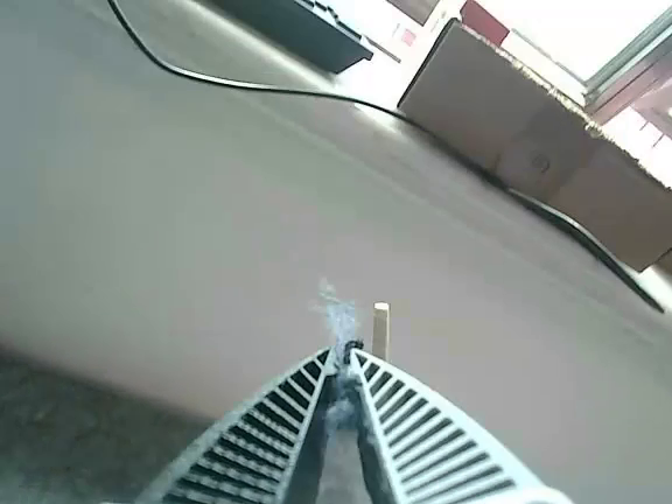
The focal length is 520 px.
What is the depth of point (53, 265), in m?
0.34
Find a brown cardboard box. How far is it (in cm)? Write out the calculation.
Position in the image: (473, 96)
Edge pixels: (525, 192), (583, 111)
Size in the image = sqrt((583 - 525)^2 + (192 - 111)^2) = 100 px
Real size: about 5.1 cm
Distance from the camera = focal length * real size / size in the image = 520 * 5.1 / 100 = 26.5 cm
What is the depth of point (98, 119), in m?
0.29
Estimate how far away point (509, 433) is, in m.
0.44
